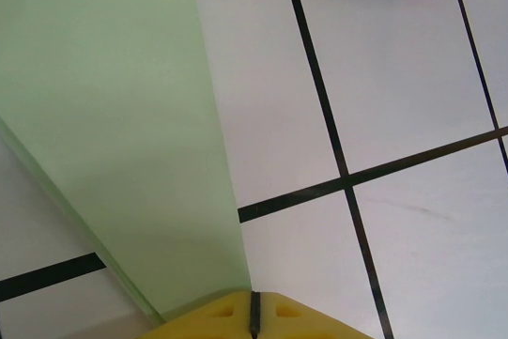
Am I supposed to move up or down in my camera frame to point at the pale green paper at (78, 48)?
[a] up
[b] down
a
How much more must the gripper move forward for its fingers to be level with the pale green paper (inches)?
0.7 in
Checking alignment with the pale green paper: does the arm go left or right?
[a] right
[b] left
b
